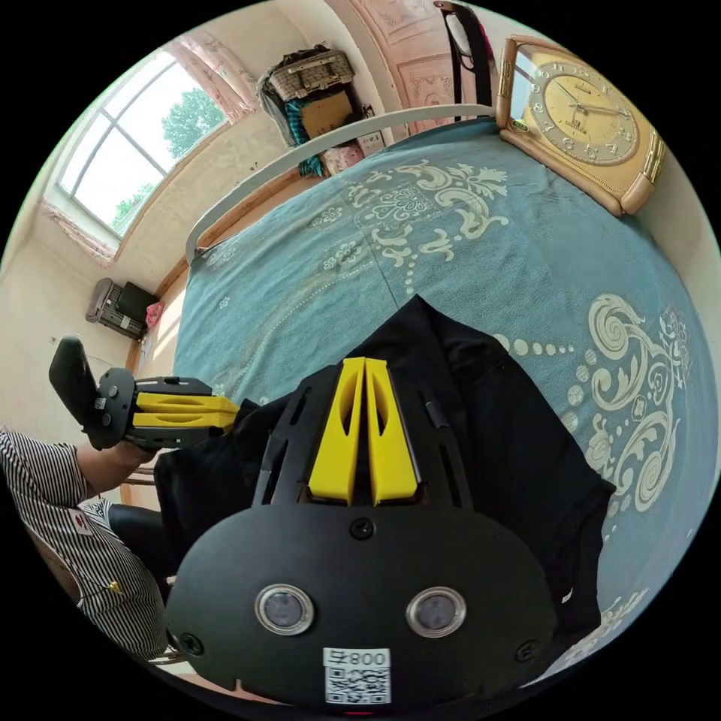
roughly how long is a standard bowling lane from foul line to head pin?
About 18 m (60 ft)

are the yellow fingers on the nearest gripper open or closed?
Closed, or very nearly

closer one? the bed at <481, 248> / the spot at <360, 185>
the bed at <481, 248>

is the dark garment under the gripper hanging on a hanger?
No, it's lying on the bed

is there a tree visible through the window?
Yes, there's a green tree outside the window.

